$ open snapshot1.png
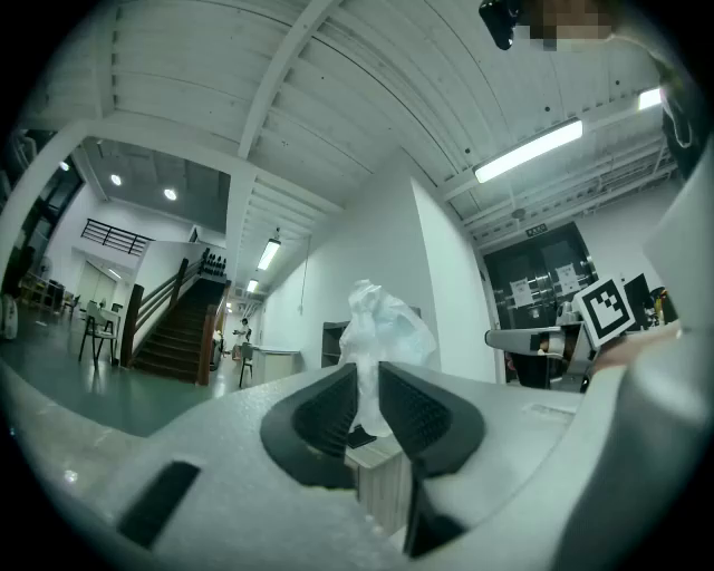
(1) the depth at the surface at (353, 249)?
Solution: Estimated at 1.63 meters.
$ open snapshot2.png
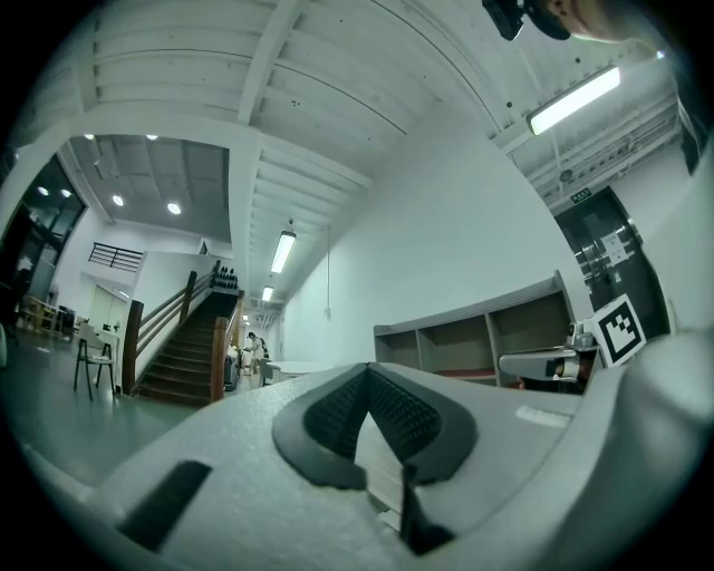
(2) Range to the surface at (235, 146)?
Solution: Its depth is about 0.97 meters.
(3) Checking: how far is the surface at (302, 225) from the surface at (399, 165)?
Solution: My estimate is 1.62 meters.
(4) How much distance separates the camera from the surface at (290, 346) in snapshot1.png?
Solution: Around 2.38 meters.
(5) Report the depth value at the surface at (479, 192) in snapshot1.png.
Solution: About 1.83 meters.
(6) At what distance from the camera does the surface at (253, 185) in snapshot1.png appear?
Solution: Roughly 1.74 meters from the viewpoint.
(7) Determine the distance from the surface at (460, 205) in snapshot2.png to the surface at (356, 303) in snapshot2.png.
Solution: Close to 1.06 meters.
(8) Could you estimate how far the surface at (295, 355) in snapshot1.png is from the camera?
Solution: 2.18 meters.
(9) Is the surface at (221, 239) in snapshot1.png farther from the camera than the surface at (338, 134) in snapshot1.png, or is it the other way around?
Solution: I think the surface at (221, 239) in snapshot1.png.
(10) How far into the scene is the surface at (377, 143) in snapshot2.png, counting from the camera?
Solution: Maybe 1.31 meters.
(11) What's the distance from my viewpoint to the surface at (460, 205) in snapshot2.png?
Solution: About 0.75 meters from the camera.
